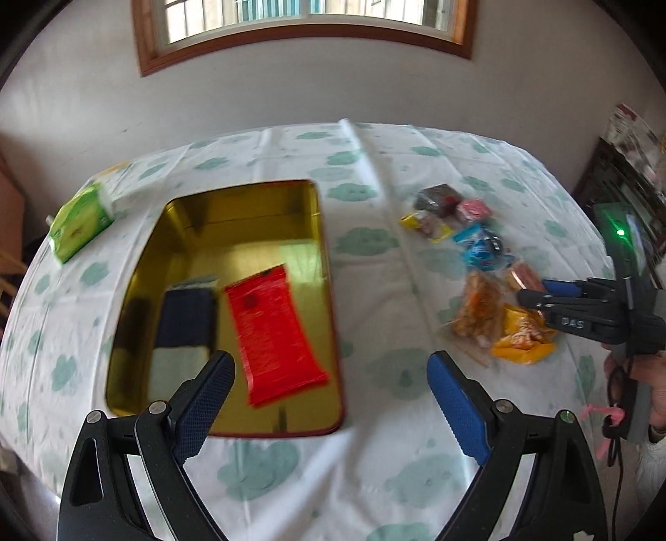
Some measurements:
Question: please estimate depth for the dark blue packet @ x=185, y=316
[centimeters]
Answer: 19.4

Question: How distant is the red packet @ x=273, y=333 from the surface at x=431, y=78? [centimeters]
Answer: 130.2

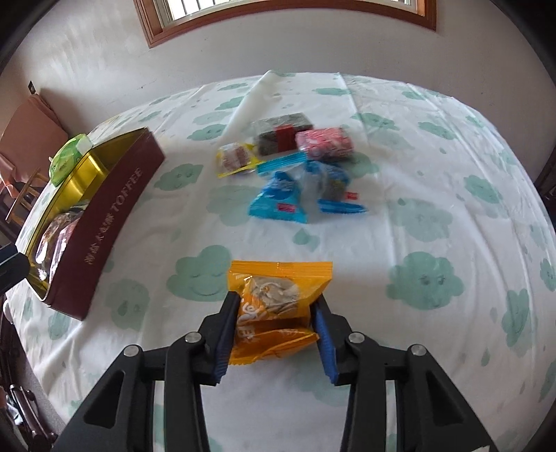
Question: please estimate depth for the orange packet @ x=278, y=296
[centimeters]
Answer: 9.6

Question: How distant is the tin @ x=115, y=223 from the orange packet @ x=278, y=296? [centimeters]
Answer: 19.4

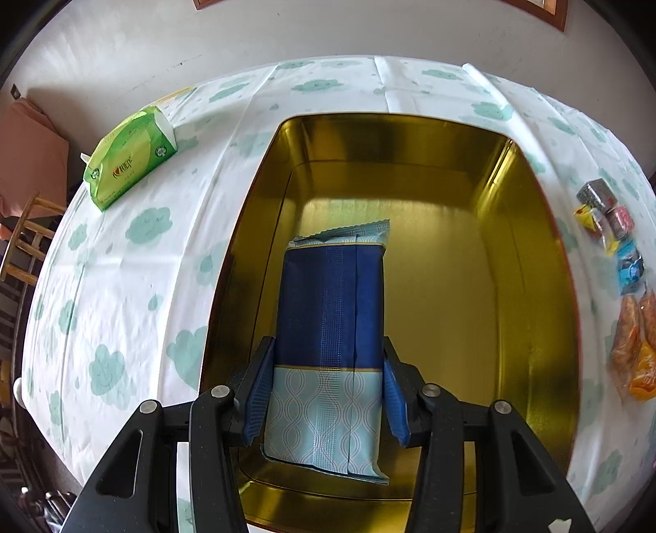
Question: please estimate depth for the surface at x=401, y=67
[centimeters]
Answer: 28.1

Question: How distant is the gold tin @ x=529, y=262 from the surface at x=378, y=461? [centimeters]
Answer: 15.7

